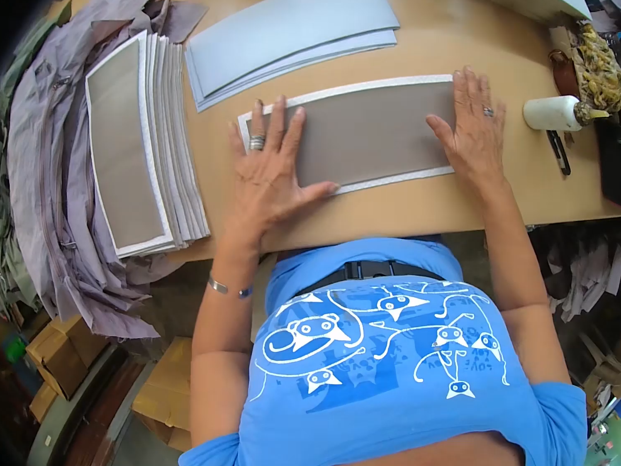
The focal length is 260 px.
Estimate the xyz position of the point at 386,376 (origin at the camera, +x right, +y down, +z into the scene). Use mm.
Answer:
(52, 102, 154)

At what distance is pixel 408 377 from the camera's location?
151 mm

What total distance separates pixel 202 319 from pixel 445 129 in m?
0.355

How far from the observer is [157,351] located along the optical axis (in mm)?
1633

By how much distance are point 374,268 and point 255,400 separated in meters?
0.179

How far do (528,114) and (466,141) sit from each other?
140 mm

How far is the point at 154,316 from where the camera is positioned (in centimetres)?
143.6

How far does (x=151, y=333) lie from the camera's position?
36.6 cm

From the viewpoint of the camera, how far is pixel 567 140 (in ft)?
0.739

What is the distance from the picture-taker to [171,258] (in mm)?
367

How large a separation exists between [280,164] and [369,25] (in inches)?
8.20

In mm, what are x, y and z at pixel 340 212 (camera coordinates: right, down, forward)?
(38, -25, 320)

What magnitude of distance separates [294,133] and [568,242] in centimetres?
86.8

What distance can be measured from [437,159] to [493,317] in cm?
20.2

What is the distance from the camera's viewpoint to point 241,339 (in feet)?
0.882

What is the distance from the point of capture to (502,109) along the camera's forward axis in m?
0.223

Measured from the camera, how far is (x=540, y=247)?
0.556 metres

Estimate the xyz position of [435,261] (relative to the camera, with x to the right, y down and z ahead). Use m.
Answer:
(0.155, 0.035, 0.287)
